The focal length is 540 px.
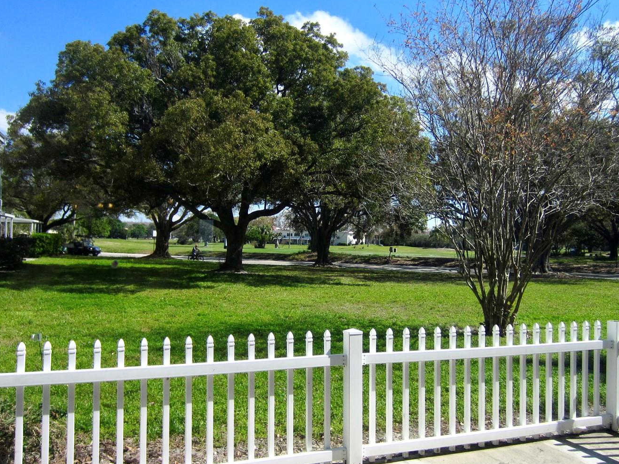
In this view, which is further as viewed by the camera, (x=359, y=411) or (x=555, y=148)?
(x=555, y=148)

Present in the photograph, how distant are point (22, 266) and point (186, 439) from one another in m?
23.1

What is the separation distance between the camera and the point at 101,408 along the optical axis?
5.20 meters

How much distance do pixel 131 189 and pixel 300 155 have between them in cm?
647

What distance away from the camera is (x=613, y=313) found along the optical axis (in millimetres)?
11956

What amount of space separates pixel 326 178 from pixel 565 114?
12657 mm

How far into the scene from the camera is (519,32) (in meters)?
7.60

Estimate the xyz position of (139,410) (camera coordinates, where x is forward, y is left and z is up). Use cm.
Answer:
(515, 162, -170)

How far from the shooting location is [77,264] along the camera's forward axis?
88.5ft

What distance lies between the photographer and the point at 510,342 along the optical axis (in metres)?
4.41

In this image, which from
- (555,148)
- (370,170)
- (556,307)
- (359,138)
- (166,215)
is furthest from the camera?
(166,215)

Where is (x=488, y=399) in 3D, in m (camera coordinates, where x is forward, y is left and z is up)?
(5.65, -1.91, -1.78)

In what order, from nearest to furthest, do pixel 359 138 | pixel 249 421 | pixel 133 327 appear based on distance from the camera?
pixel 249 421 < pixel 133 327 < pixel 359 138

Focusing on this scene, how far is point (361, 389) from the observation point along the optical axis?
383 centimetres

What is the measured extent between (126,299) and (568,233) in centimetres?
4535

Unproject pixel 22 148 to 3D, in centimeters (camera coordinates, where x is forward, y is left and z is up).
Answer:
(2244, 1178, 343)

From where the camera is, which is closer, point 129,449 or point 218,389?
point 129,449

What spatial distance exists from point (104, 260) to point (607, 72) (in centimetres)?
2845

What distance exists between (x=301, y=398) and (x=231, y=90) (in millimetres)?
14676

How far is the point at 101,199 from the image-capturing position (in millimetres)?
32650

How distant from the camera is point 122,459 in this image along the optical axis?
363cm

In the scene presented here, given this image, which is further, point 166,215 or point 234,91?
point 166,215

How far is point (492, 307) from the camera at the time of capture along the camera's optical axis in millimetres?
8156
